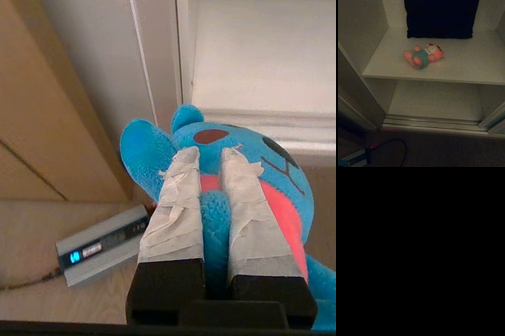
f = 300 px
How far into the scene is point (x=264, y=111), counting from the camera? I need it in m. 0.745 meters
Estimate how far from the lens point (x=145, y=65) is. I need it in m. 0.494 meters
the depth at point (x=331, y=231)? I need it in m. 0.680 meters
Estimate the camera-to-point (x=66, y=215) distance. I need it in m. 0.755 meters
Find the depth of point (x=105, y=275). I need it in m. 0.682 meters
